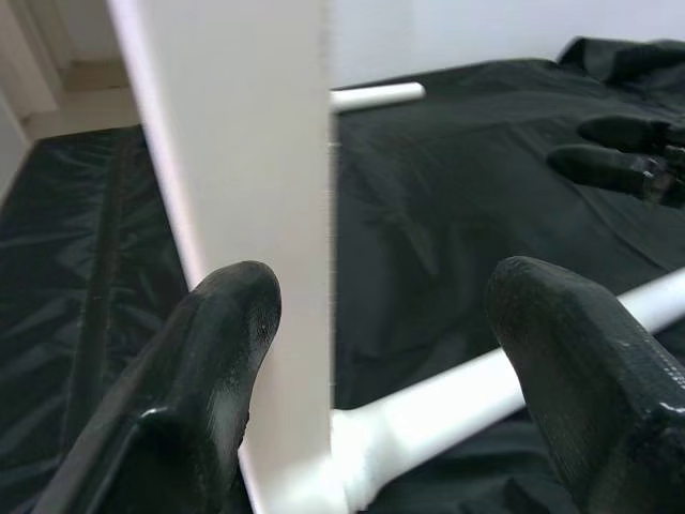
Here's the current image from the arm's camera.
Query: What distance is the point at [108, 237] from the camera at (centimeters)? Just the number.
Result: 42.8
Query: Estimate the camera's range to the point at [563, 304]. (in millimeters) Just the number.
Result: 73
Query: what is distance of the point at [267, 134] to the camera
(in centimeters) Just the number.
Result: 9.6
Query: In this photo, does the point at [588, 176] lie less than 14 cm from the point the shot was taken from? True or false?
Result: False
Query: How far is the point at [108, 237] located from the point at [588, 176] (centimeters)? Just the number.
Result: 43.4
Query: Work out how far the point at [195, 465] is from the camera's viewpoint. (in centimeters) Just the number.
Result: 6.0
